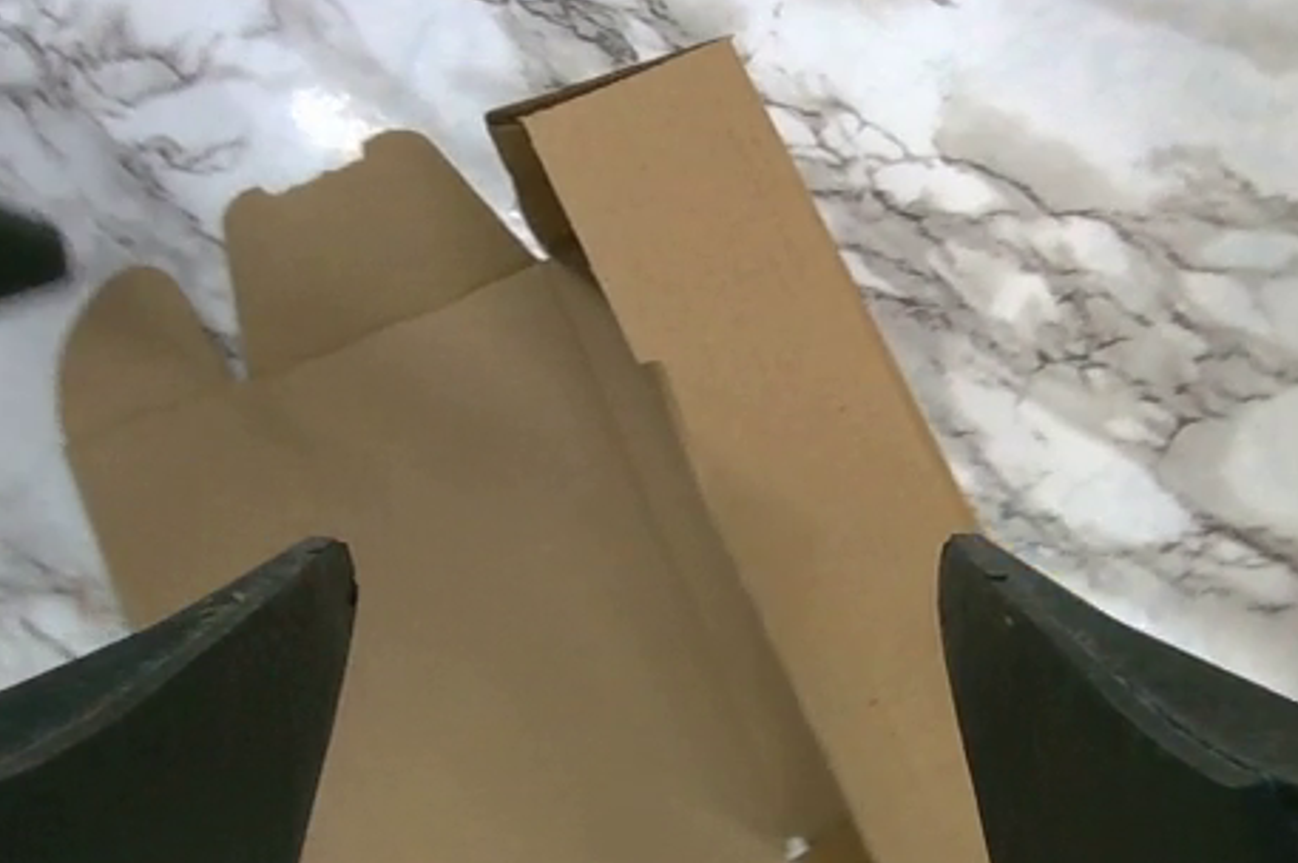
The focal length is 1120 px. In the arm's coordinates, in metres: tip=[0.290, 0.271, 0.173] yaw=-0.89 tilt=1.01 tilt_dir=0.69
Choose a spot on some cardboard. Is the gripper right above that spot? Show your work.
Cardboard: pixel (631, 478)
Going straight down, the gripper lands at: (671, 563)
Offset right in the picture ~ -0.010 m
Offset up in the picture ~ 0.024 m
Picture right, in the arm's axes = (cos(yaw), sin(yaw)) = (cos(-0.89), sin(-0.89)) = (0.629, -0.777)
Picture up, in the arm's axes = (-sin(yaw), cos(yaw)) = (0.777, 0.629)
Move = offset right * picture right + offset up * picture up = -0.010 * (0.629, -0.777) + 0.024 * (0.777, 0.629) = (0.012, 0.023) m
New position = tip + move = (0.290, 0.271) + (0.012, 0.023) = (0.302, 0.294) m
Distance to move = sqrt(0.012**2 + 0.023**2) = 0.026 m
Lined up (within 0.02 m)? 0.026 >= 0.02, so no
